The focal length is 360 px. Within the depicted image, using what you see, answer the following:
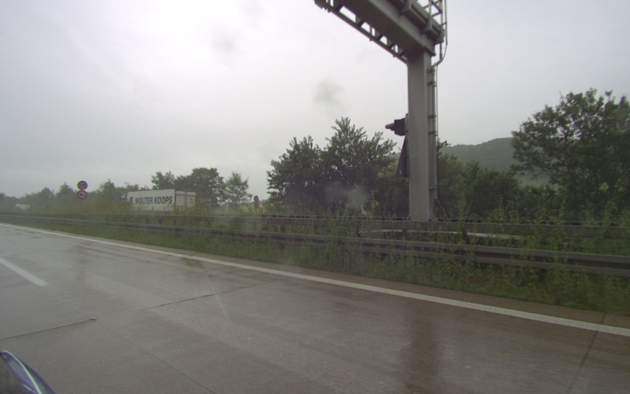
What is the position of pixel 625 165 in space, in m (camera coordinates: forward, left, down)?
(23.54, -20.39, -1.98)

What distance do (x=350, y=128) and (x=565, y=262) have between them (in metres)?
35.8

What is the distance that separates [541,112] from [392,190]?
44.5 feet

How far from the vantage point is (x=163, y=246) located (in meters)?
13.9

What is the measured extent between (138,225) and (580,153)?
1009 inches

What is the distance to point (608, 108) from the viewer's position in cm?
2336

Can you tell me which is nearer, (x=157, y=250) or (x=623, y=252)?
(x=623, y=252)

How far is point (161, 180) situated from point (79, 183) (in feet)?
138

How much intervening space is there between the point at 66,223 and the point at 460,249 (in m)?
25.7

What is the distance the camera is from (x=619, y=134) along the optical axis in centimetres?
2220

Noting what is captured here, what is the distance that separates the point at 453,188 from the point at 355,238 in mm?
26981

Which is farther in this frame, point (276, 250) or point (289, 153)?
point (289, 153)

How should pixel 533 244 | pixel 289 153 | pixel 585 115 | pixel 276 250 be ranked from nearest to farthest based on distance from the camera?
pixel 533 244
pixel 276 250
pixel 585 115
pixel 289 153

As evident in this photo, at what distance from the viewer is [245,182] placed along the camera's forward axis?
2406 inches

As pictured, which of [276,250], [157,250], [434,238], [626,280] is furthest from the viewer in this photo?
[157,250]

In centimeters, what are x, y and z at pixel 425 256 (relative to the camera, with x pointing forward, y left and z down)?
(726, -221, 116)

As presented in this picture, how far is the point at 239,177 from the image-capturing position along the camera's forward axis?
2434 inches

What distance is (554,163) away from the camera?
25169mm

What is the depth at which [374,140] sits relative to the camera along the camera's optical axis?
132ft

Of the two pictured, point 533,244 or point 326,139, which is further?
point 326,139

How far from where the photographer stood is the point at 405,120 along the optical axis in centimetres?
917

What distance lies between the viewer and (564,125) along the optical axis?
2341 cm

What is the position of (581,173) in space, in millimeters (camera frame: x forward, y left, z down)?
(26673, -19783, -1668)
